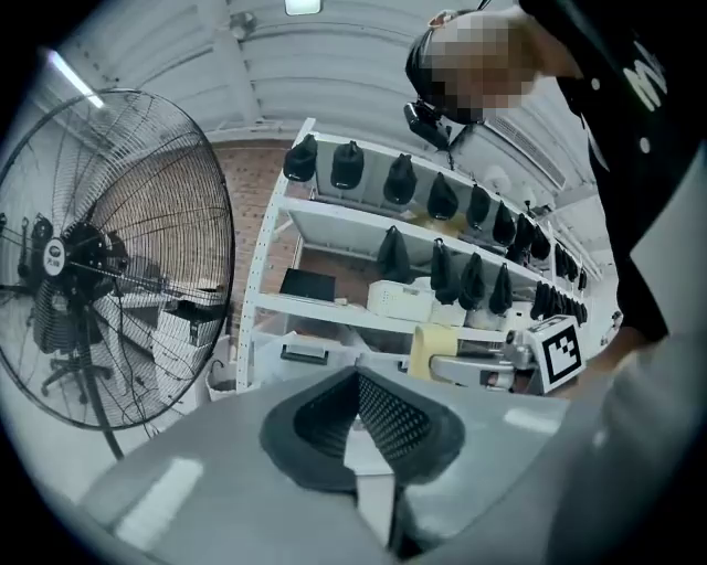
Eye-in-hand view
Operator: Can you estimate how far the point at (417, 146) is from the point at (453, 199) (inches)?
Robot: 56.3 inches.
Operator: Camera-wise, the point at (453, 199) or the point at (371, 332), which is closer?
Robot: The point at (453, 199).
Operator: How far away from the viewer does the point at (367, 353) sit (inches)?
Robot: 23.4 inches.
Operator: Camera-to-point at (417, 146) range (inches)?
Robot: 58.5 inches.
Operator: Compute the depth of the point at (369, 192) in camera coordinates. In inches, please.
Robot: 43.5 inches.
